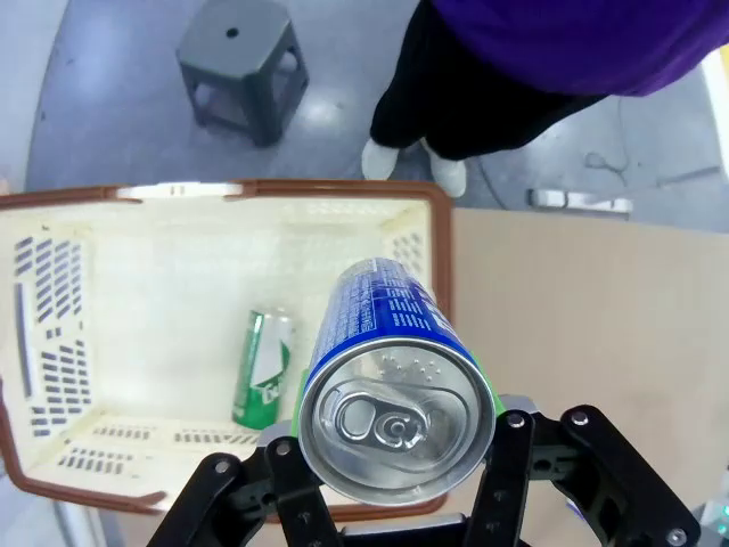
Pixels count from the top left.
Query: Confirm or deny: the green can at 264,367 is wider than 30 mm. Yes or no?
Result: yes
